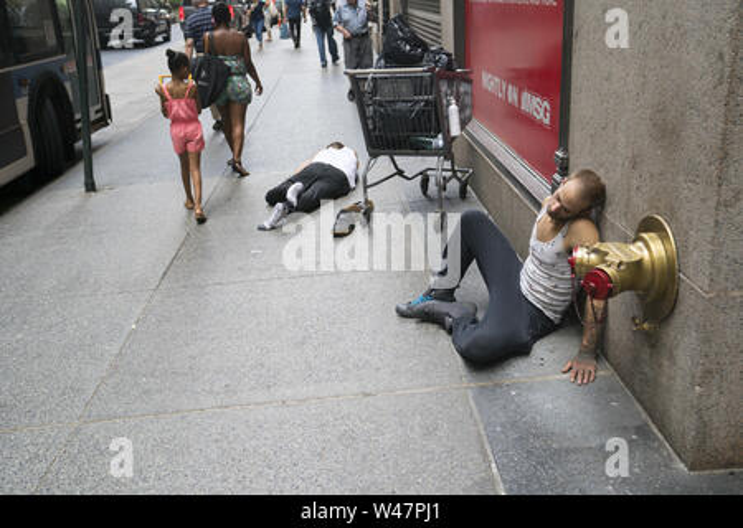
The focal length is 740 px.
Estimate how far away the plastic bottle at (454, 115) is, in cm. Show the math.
Opposite edges: (451, 96), (455, 138)
Physical size ~ 30.4 cm
Size in pixels = sqrt((455 - 451)**2 + (138 - 96)**2) = 42 px
Depth = focal length * physical size / size in pixels = 740 * 30.4 / 42 = 535.6 cm
